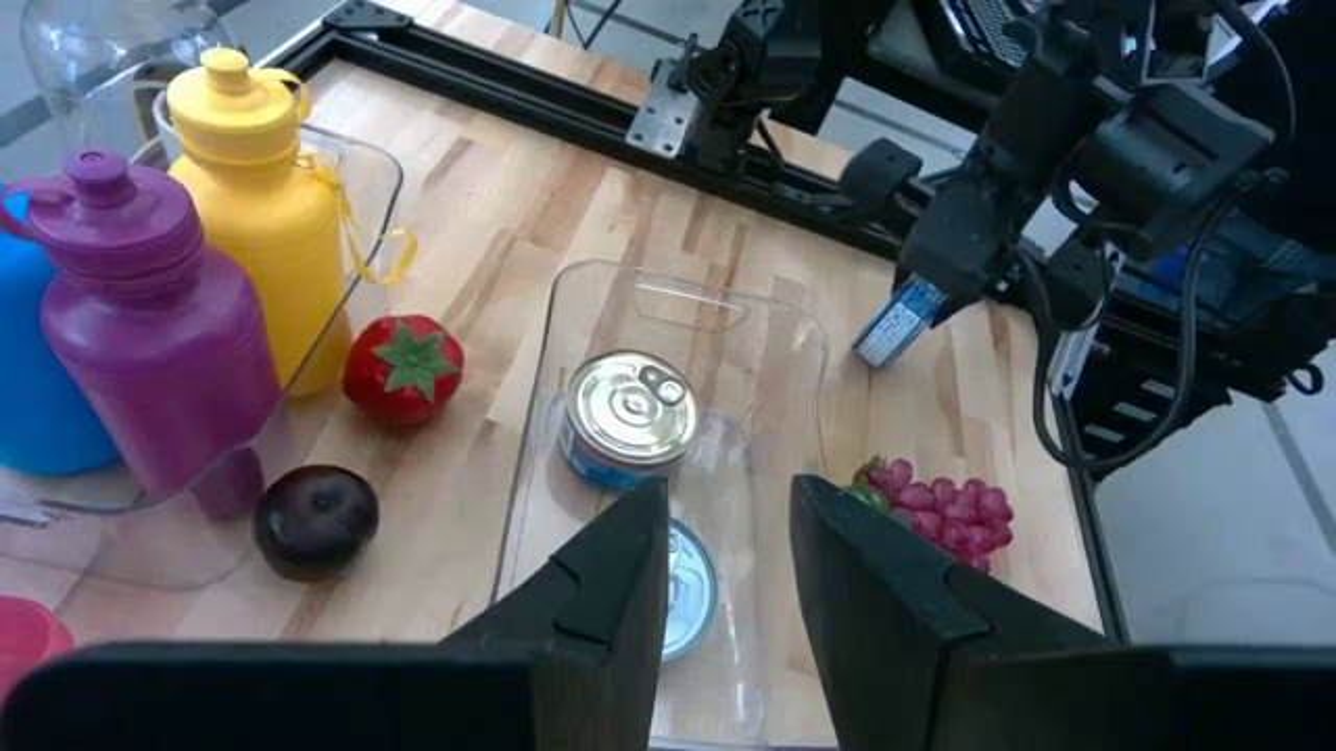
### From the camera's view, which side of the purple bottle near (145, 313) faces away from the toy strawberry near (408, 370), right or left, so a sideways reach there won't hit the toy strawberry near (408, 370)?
left

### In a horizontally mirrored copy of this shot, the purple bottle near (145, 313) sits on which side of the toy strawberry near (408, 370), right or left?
right

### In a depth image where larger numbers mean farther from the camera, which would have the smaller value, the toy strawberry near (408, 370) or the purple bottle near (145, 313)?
the purple bottle

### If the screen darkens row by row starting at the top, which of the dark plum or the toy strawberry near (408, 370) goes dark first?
the toy strawberry

